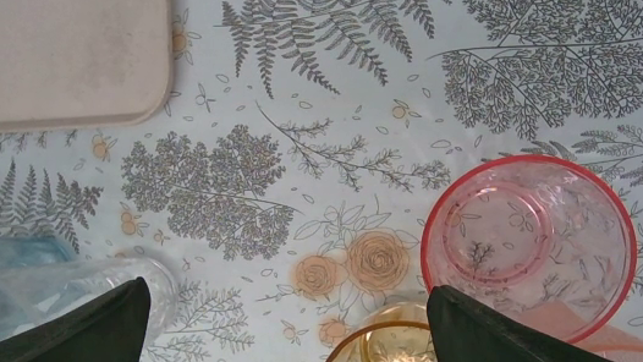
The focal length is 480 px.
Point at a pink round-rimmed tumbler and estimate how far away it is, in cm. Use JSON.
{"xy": [528, 234], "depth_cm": 28.0}
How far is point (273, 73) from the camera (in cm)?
31.0
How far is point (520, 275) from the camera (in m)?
0.28
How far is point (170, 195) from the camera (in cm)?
33.7
